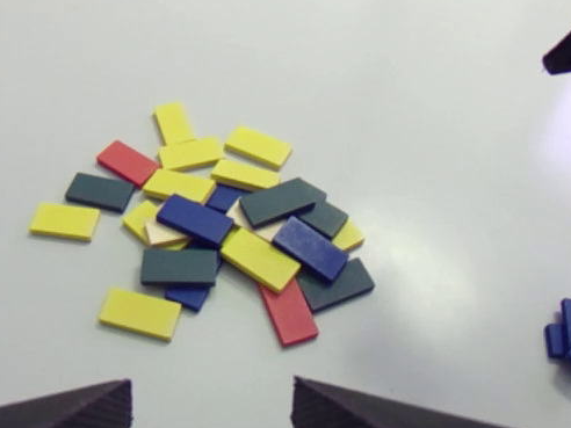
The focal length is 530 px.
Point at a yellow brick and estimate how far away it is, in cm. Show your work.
Location: (141, 312)
Edges: (104, 303), (175, 322)
Span in the image = √((175 - 104)² + (322 - 303)²) = 73 px
True span ≈ 4.1 cm
Depth = focal length × true span / span in the image = 530 × 4.1 / 73 = 29.8 cm
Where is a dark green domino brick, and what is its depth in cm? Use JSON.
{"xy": [94, 190], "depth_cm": 33.5}
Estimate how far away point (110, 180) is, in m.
0.338
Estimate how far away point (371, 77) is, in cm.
40.1
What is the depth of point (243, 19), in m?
0.445
